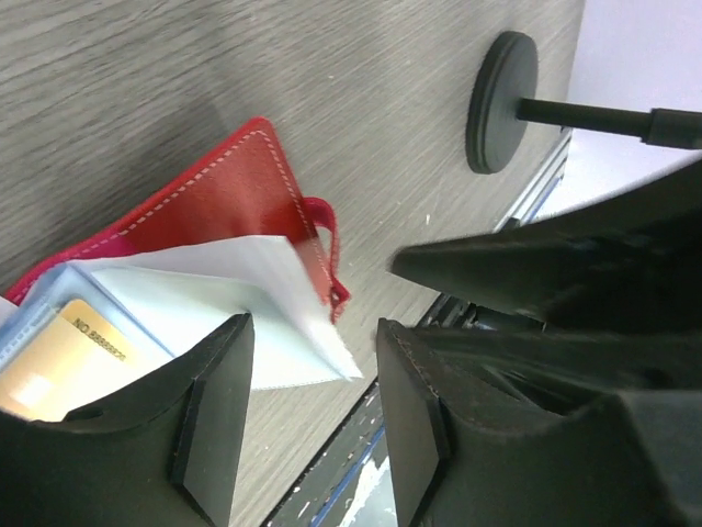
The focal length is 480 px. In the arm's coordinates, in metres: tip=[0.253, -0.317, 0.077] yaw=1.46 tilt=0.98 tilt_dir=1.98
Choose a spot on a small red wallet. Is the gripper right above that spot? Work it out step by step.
Small red wallet: at (233, 198)
Where the gripper would land: (296, 316)
Error right in the image ≈ 0.002 m
Error up in the image ≈ 0.033 m
Image right, in the arm's axes = (cos(yaw), sin(yaw)) = (cos(1.46), sin(1.46)) = (0.111, 0.994)
Image up, in the arm's axes = (-sin(yaw), cos(yaw)) = (-0.994, 0.111)
Move = error right × image right + error up × image up = 0.002 × (0.111, 0.994) + 0.033 × (-0.994, 0.111) = (-0.033, 0.006) m
Target = tip + move = (0.253, -0.317) + (-0.033, 0.006) = (0.220, -0.311) m
Length of the move = √((-0.033)² + 0.006²) = 0.034 m
Lined up (within 0.02 m)? 0.034 ≥ 0.02, so no
